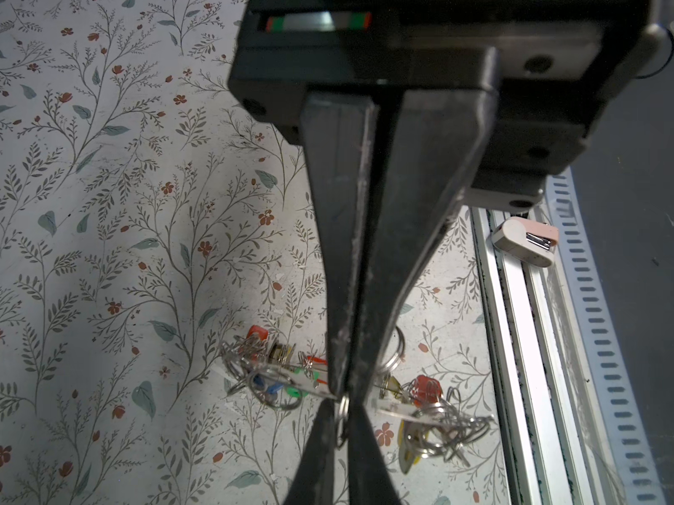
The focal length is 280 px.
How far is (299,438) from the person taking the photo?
0.27 m

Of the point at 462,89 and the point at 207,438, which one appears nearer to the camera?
the point at 462,89

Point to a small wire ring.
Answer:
[345,405]

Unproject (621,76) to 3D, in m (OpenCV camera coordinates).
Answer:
(0.062, -0.036, 0.060)

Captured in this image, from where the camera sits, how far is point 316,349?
0.30 meters

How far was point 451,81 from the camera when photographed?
6.2 centimetres

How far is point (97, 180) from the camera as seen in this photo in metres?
0.35

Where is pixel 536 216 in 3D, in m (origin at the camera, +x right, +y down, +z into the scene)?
(0.247, -0.042, 0.348)

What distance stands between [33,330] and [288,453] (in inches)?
11.23

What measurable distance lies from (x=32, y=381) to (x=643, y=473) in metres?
0.60

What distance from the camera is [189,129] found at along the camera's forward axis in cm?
37.4

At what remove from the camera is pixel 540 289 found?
32.2 centimetres

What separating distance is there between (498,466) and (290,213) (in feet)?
1.06

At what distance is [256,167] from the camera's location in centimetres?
36.0

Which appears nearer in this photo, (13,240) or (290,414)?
(290,414)

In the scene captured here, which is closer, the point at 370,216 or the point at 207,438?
the point at 370,216

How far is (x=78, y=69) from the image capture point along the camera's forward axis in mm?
400

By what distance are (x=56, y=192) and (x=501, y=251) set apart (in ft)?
1.75
